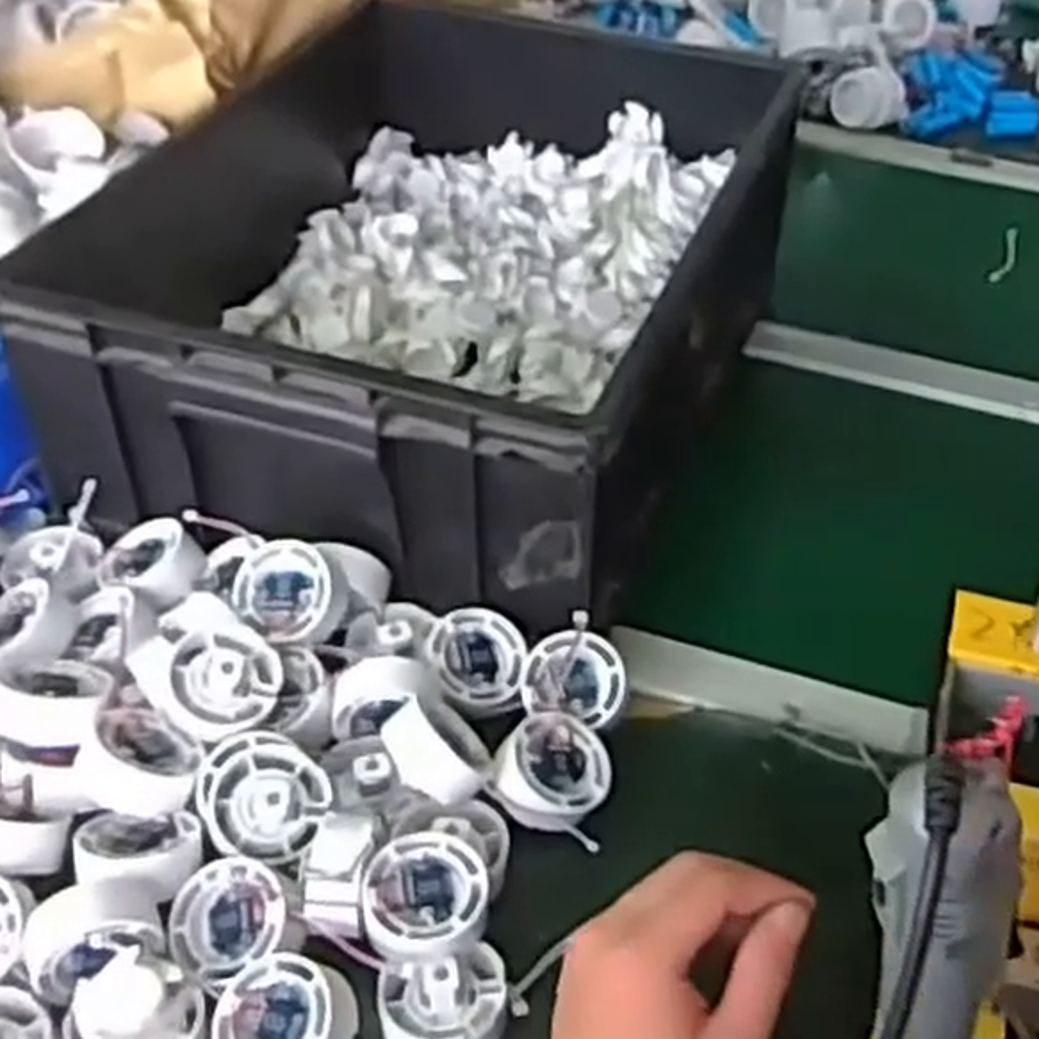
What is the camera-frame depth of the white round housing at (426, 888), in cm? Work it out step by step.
Edges: (359, 895), (491, 895)
Actual span parallel to the image plane ≈ 5.8 cm
Span in the image = 491 − 359 = 132 px
Focal length ≈ 1350 px
Depth = focal length × actual span ÷ span in the image = 1350 × 5.8 ÷ 132 = 59.3 cm
